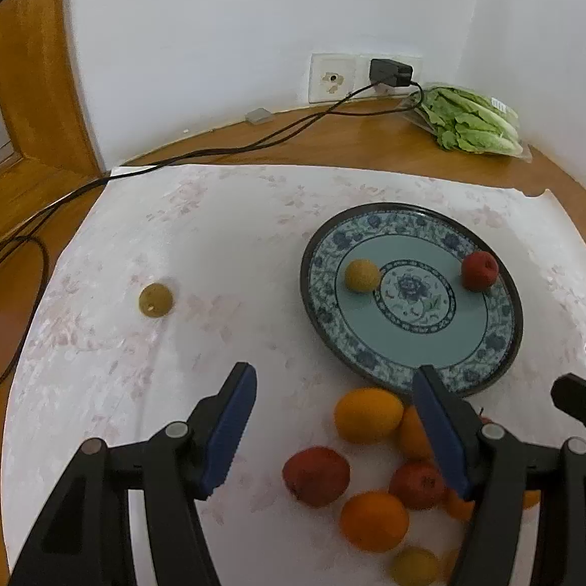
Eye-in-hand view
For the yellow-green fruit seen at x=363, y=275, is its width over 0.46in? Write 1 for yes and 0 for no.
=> 1
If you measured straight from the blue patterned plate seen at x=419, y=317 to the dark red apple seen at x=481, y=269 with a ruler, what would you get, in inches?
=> 2.4in.
